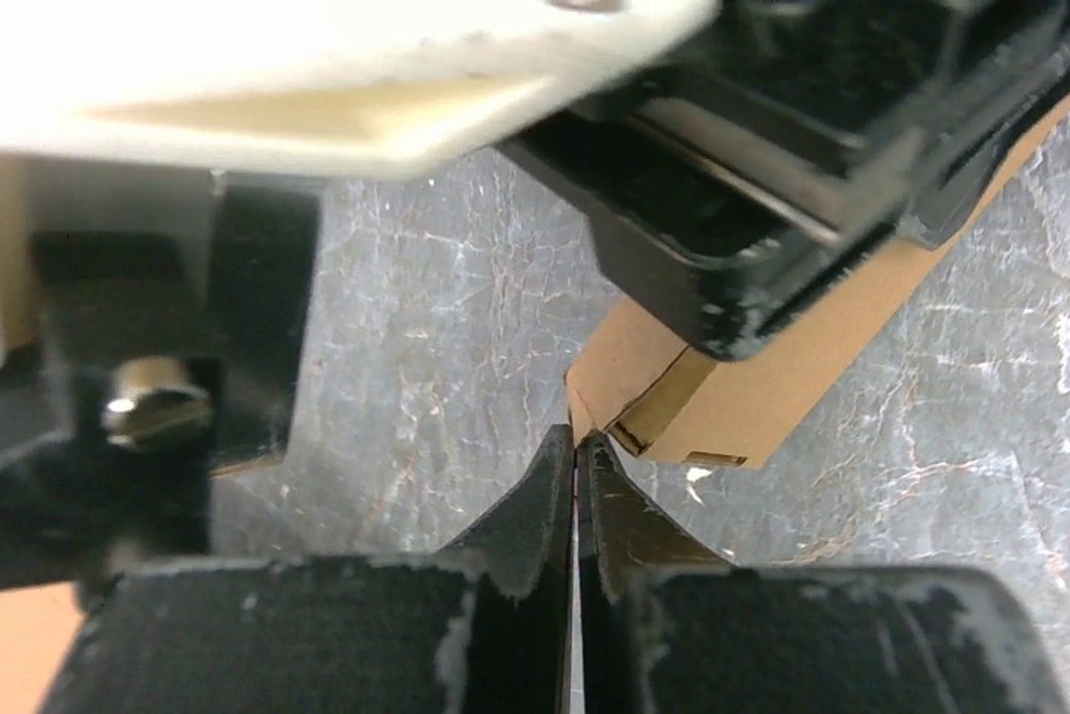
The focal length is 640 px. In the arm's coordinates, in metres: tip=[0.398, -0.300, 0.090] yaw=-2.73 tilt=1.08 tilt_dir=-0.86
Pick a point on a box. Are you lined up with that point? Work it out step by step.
Box: at (691, 409)
Going straight down, the gripper lands at: (687, 437)
Error right in the picture ≈ 0.032 m
Error up in the picture ≈ 0.006 m
Picture right, in the arm's axes = (cos(yaw), sin(yaw)) = (cos(-2.73), sin(-2.73)) = (-0.916, -0.400)
Picture up, in the arm's axes = (-sin(yaw), cos(yaw)) = (0.400, -0.916)
Move = error right × picture right + error up × picture up = 0.032 × (-0.916, -0.400) + 0.006 × (0.400, -0.916) = (-0.027, -0.018) m
Goal = tip + move = (0.398, -0.300) + (-0.027, -0.018) = (0.371, -0.318) m
Distance to move = √((-0.027)² + (-0.018)²) = 0.032 m
Lined up (within 0.02 m)? 0.032 ≥ 0.02, so no
